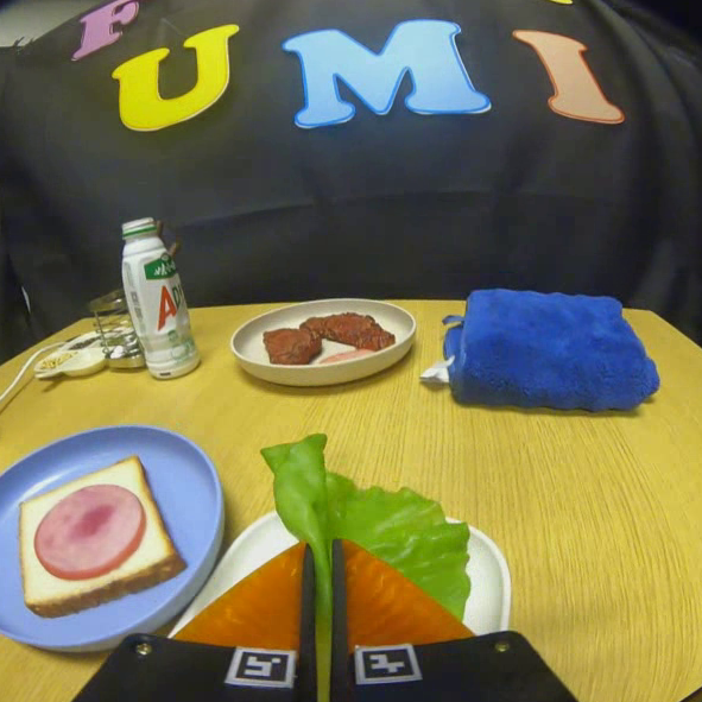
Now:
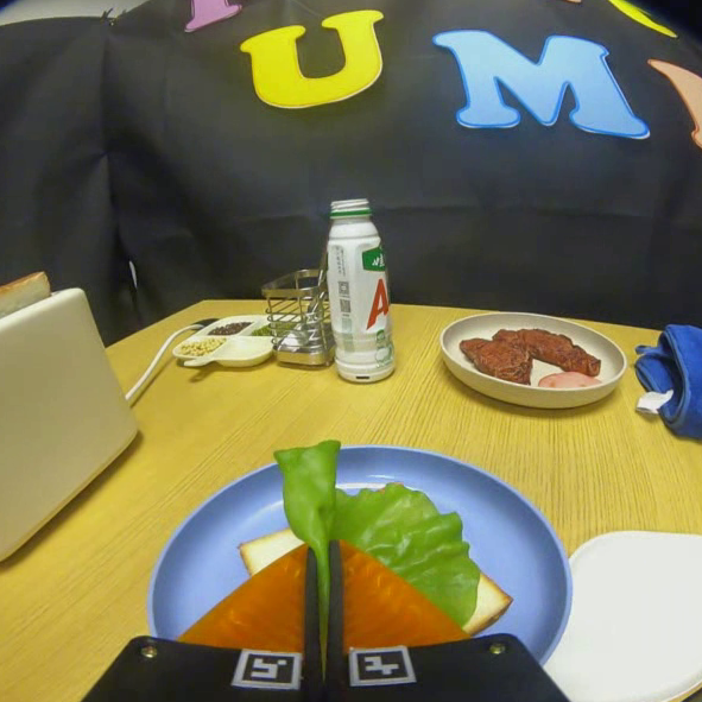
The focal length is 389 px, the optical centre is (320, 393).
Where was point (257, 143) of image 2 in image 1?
[118, 166]
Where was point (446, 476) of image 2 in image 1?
[170, 448]
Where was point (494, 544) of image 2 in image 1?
[194, 504]
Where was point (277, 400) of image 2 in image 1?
[97, 400]
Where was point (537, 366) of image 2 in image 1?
[328, 347]
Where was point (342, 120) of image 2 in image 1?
[192, 136]
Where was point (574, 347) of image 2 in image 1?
[372, 325]
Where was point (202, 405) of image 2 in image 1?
[46, 410]
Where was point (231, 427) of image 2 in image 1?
[57, 424]
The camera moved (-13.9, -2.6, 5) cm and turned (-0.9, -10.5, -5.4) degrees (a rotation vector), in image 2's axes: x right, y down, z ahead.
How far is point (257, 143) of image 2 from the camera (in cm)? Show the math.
Same point in image 1: (118, 166)
Lens distortion: too large to triangulate
Depth ≈ 64.0 cm
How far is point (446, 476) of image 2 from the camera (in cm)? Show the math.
Same point in image 1: (170, 448)
Lens distortion: too large to triangulate
Depth ≈ 22.7 cm
